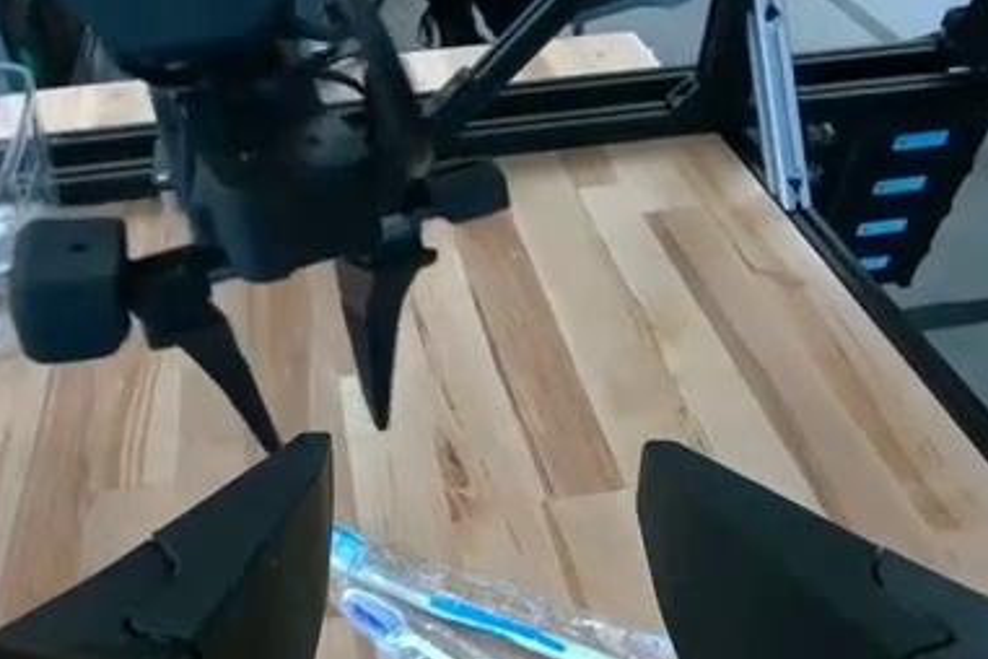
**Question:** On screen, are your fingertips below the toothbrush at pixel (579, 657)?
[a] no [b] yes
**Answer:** a

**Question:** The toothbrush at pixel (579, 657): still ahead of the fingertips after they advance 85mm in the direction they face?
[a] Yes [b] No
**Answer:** a

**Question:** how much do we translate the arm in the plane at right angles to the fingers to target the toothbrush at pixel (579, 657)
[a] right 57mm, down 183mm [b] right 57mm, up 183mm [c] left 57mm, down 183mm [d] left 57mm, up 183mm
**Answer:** a

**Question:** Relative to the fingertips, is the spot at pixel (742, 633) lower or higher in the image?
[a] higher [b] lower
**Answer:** b

